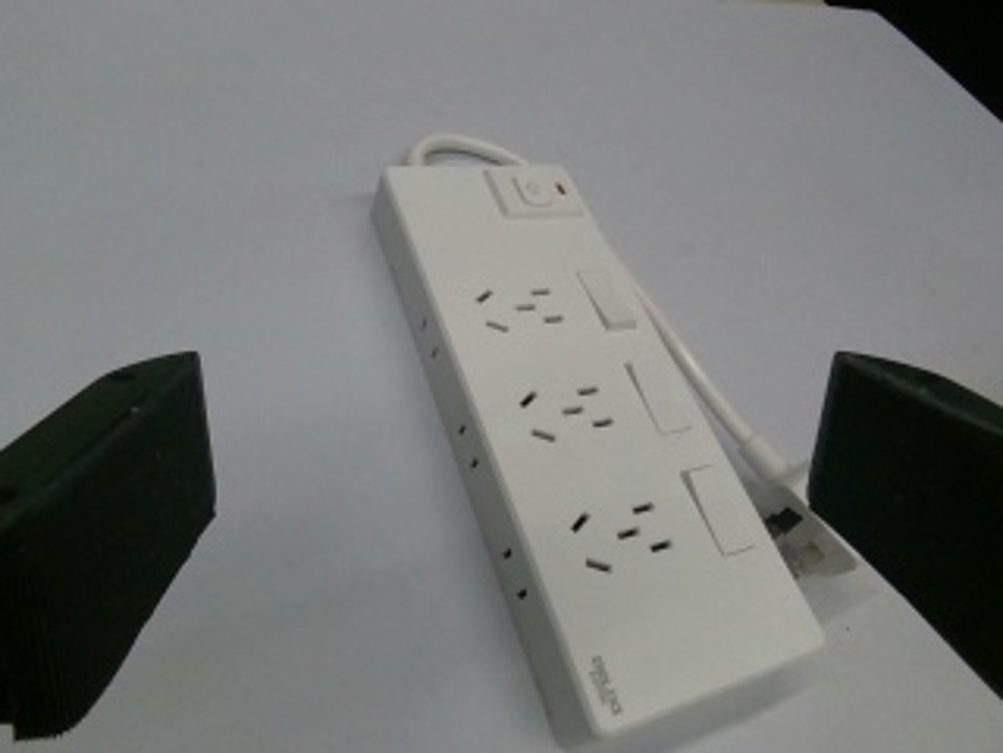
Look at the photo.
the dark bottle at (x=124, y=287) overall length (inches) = can't see any dark bottle
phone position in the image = not in frame
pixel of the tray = can't see any tray
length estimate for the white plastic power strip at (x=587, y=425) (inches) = 8.3
